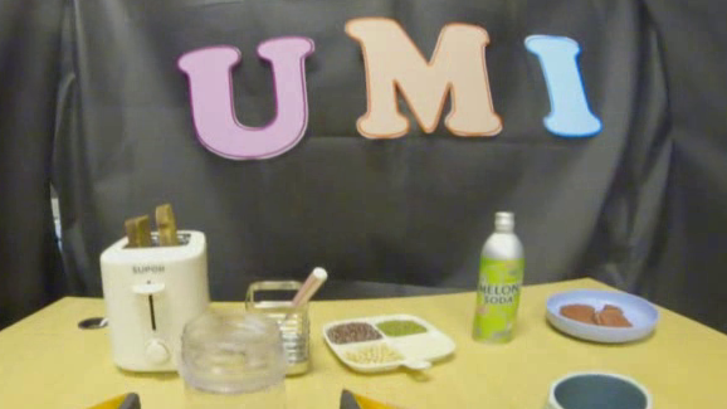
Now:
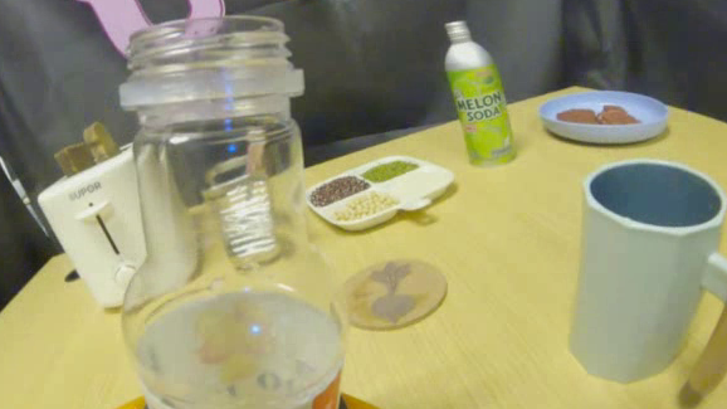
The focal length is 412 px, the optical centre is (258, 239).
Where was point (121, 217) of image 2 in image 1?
[170, 302]
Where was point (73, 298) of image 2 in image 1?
[87, 345]
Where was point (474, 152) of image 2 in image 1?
[479, 330]
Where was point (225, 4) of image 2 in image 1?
[308, 125]
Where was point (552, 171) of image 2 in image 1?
[538, 358]
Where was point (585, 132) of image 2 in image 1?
[578, 329]
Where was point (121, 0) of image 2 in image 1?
[217, 84]
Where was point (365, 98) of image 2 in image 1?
[398, 246]
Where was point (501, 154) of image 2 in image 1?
[500, 335]
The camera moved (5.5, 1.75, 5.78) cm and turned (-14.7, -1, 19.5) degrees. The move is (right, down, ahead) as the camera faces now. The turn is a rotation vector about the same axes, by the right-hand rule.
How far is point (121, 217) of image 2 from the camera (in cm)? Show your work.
Match in image 1: (170, 302)
Lens distortion: too large to triangulate
Estimated depth ≈ 38.0 cm
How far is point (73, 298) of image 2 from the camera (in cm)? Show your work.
Match in image 1: (87, 345)
Lens distortion: too large to triangulate
Estimated depth ≈ 49.6 cm
